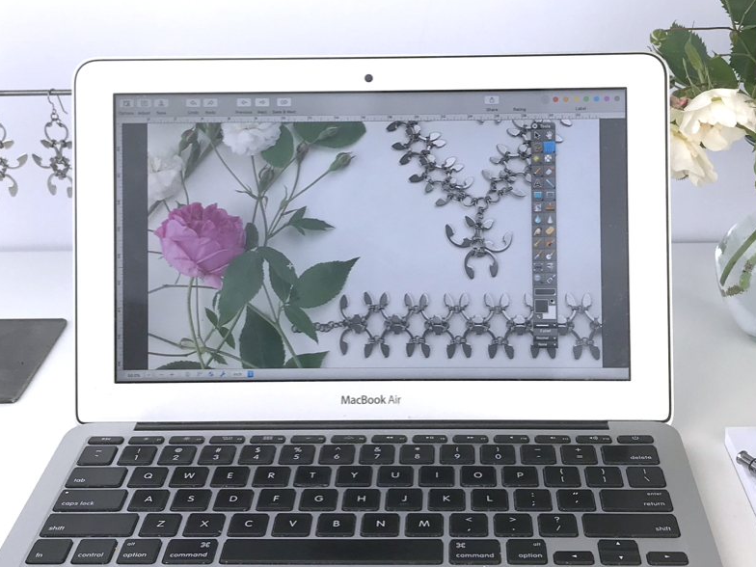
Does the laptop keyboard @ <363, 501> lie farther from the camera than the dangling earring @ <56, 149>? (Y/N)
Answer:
N
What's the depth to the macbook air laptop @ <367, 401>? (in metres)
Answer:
around 0.674 metres
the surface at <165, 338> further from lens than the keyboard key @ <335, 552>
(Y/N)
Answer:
Y
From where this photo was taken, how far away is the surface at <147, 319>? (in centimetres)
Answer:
around 68.0 centimetres
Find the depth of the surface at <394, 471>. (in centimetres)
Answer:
around 62.8 centimetres
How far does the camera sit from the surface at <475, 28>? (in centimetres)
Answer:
around 85.2 centimetres
